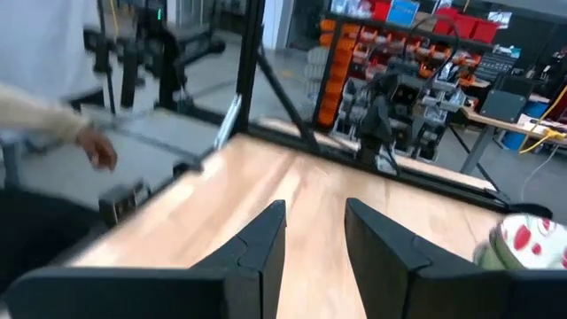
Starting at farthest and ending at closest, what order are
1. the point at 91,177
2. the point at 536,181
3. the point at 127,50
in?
the point at 536,181, the point at 91,177, the point at 127,50

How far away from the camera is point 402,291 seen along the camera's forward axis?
0.200ft

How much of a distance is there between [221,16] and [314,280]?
20.431 feet

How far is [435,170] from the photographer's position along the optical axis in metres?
0.87

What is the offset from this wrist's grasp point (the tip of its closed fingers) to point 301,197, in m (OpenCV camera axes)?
(0.031, 0.059, 0.517)

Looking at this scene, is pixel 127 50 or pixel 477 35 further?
pixel 477 35

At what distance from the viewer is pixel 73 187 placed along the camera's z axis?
6.514 feet

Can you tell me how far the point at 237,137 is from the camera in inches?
33.12

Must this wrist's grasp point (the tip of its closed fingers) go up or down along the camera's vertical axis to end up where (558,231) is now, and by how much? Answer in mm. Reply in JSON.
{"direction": "down", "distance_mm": 35}

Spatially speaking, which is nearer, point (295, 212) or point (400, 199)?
point (295, 212)

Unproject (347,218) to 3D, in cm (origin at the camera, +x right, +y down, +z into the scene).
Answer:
(2.2, 1.9, 9.7)

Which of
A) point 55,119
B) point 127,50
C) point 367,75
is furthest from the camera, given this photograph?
point 367,75

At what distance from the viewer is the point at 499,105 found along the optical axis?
224.1cm

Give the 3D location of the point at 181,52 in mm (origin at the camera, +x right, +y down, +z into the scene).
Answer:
(-305, -328, 847)

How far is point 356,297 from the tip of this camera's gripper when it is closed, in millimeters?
367

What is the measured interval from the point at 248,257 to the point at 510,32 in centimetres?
648.1

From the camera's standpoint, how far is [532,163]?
398.5cm

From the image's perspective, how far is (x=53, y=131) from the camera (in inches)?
32.00

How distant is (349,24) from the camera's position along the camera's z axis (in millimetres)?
2857

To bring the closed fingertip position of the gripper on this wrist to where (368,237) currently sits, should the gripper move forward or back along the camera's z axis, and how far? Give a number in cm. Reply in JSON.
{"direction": "back", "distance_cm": 3.1}

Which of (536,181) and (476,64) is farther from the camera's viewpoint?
(536,181)

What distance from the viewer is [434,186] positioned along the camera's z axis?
74.9 centimetres

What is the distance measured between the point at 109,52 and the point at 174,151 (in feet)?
6.85

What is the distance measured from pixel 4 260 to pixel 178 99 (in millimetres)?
575

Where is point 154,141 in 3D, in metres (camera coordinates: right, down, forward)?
(-1.268, -0.204, 2.796)

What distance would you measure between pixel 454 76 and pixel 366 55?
803 millimetres

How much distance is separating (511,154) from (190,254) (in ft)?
17.01
